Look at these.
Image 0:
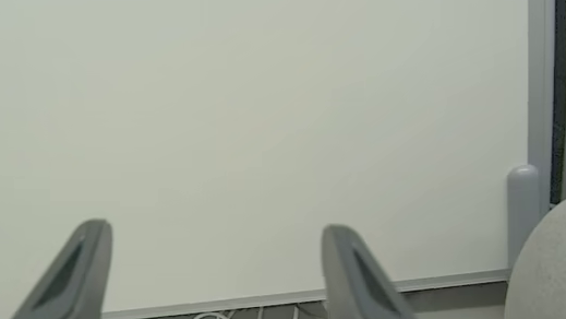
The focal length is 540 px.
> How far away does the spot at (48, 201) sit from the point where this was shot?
79cm
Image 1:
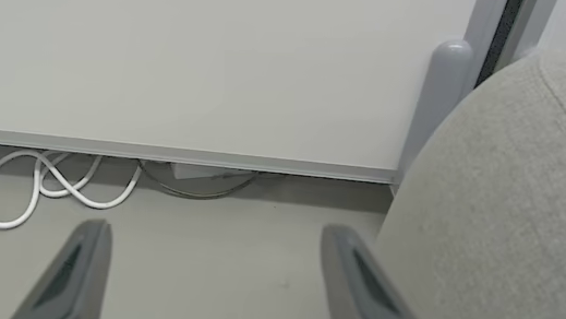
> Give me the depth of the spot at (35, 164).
69cm
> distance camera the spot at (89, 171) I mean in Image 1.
69cm
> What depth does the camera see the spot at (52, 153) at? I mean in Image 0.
76cm
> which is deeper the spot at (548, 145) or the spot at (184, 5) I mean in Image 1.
The spot at (184, 5)
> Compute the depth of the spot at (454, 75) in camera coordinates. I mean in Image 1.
59cm
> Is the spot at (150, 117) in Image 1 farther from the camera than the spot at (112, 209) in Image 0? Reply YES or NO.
NO
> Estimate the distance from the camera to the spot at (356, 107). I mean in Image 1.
62cm
